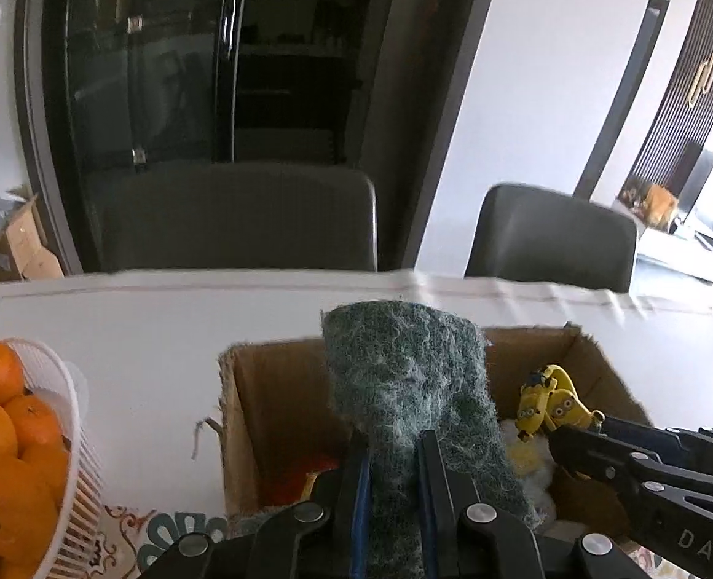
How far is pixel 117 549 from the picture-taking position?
0.20 m

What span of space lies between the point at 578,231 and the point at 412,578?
2.089 feet

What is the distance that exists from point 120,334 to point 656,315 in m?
0.84

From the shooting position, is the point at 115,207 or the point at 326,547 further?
the point at 115,207

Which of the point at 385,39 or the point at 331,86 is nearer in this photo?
the point at 385,39

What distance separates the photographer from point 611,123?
2.24 m

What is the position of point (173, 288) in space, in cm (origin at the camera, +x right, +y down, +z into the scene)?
(-22.7, -0.8, 43.1)

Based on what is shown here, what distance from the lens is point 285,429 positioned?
0.755 ft

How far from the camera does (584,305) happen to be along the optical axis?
515 mm

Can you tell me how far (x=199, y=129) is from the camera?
117.9cm

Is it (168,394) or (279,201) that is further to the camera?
(279,201)

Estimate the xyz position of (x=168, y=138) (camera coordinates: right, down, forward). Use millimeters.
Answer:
(-686, -567, 1179)

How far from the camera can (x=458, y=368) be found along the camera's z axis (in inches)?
5.22

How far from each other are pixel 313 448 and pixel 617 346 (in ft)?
1.52

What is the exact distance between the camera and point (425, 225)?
4.728ft

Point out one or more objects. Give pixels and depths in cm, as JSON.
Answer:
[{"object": "open cardboard box", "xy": [251, 396], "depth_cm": 20.1}, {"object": "white table", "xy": [152, 322], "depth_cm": 38.5}]

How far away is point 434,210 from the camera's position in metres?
1.40

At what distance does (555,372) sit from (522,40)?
4.156 ft
